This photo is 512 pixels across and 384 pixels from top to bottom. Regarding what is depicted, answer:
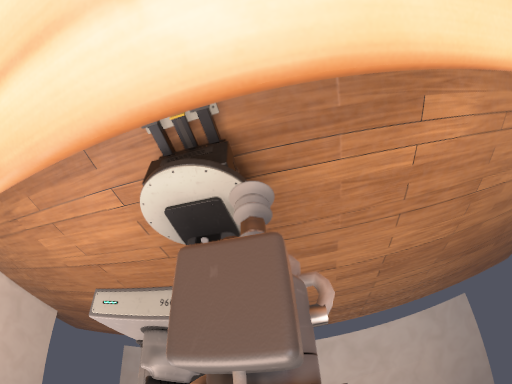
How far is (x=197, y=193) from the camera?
0.802 m

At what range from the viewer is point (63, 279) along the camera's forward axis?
187.1 centimetres

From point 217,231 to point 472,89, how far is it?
1.326m

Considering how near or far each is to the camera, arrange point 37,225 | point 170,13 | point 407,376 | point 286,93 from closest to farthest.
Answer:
point 170,13
point 286,93
point 37,225
point 407,376

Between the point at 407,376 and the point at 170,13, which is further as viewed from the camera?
the point at 407,376

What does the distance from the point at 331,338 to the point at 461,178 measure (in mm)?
3625

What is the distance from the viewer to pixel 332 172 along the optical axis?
1097 mm

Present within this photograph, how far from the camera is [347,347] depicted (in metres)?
3.459

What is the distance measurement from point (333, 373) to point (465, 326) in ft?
8.644

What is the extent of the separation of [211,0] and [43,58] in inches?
3.10

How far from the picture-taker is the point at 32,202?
1121mm

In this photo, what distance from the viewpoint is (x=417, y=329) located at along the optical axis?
3.256m

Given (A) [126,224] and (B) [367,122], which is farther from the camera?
(A) [126,224]

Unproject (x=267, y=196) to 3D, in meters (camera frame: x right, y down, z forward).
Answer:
(0.006, 0.002, 0.130)

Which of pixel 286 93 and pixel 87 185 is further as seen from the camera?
pixel 87 185

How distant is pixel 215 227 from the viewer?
905 mm

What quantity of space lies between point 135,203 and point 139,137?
40.9 cm

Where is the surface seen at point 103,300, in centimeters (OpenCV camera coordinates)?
(-36.3, 25.9, 47.3)

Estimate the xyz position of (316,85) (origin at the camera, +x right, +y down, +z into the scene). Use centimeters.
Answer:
(21.6, -38.0, 80.9)

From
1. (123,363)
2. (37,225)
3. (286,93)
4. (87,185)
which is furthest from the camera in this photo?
(123,363)

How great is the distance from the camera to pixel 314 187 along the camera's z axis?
1157mm

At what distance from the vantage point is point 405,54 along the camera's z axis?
3.19 inches

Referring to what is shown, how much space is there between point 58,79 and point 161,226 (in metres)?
0.902
